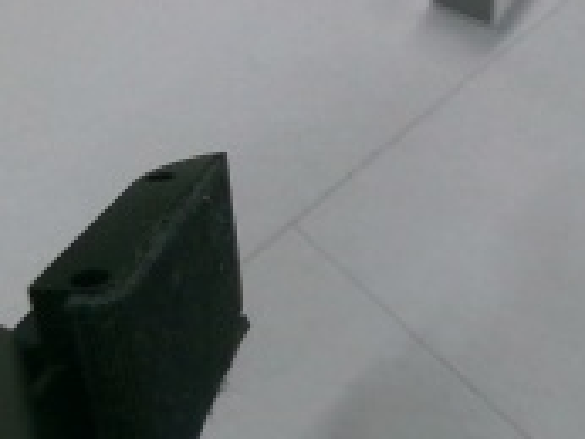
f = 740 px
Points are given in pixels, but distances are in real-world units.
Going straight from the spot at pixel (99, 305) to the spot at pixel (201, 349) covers 23 mm.
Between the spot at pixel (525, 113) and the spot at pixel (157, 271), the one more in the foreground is the spot at pixel (157, 271).
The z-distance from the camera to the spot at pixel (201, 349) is 98 mm.
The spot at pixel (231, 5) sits 201 mm from the camera.
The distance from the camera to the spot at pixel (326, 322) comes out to 148 mm.
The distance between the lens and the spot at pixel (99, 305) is 77 mm.
